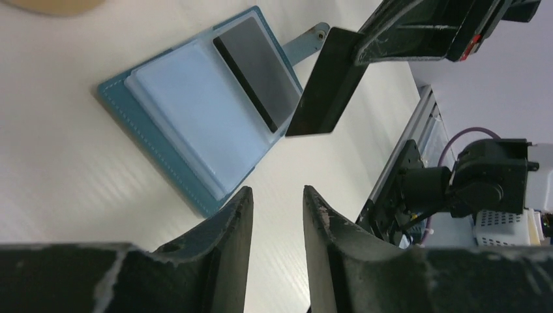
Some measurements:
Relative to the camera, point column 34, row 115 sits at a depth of 136 mm.
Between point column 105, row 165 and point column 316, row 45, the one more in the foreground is point column 105, row 165.
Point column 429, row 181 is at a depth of 366 mm.
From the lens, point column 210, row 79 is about 199 mm away.
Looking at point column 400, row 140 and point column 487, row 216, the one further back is point column 487, row 216.
